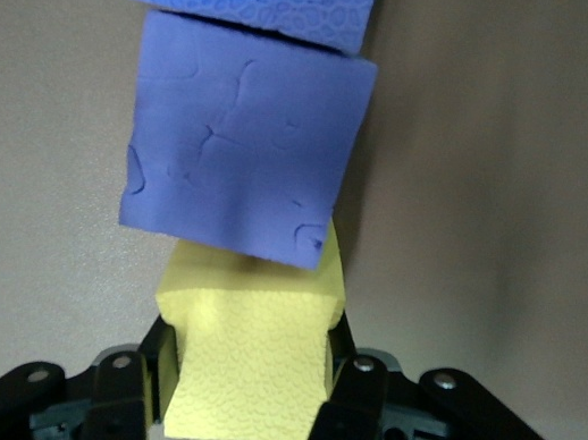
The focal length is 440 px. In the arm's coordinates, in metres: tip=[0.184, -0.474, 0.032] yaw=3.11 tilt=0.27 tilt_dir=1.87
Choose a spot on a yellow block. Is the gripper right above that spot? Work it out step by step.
Yellow block: pixel (251, 318)
Going straight down, the gripper lands at: (254, 338)
Gap right in the image ≈ -0.001 m
Gap up in the image ≈ 0.027 m
Image right, in the arm's axes = (cos(yaw), sin(yaw)) = (cos(3.11), sin(3.11)) = (-1.000, 0.032)
Image up, in the arm's axes = (-sin(yaw), cos(yaw)) = (-0.032, -1.000)
Move = gap right × image right + gap up × image up = -0.001 × (-1.000, 0.032) + 0.027 × (-0.032, -1.000) = (0.000, -0.027) m
Goal = tip + move = (0.184, -0.474) + (0.000, -0.027) = (0.184, -0.501) m
Length of the move = √(0.000² + (-0.027)²) = 0.027 m
Lined up (within 0.02 m)? 0.027 ≥ 0.02, so no
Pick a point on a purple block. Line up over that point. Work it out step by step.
Purple block: pixel (249, 119)
Going straight down, the gripper lands at: (254, 338)
Gap right in the image ≈ 0.001 m
Gap up in the image ≈ 0.088 m
Image right, in the arm's axes = (cos(yaw), sin(yaw)) = (cos(3.11), sin(3.11)) = (-1.000, 0.032)
Image up, in the arm's axes = (-sin(yaw), cos(yaw)) = (-0.032, -1.000)
Move = gap right × image right + gap up × image up = 0.001 × (-1.000, 0.032) + 0.088 × (-0.032, -1.000) = (-0.004, -0.088) m
Goal = tip + move = (0.184, -0.474) + (-0.004, -0.088) = (0.180, -0.562) m
Length of the move = √((-0.004)² + (-0.088)²) = 0.088 m
Lined up before the move (within 0.02 m)? 0.088 ≥ 0.02, so no
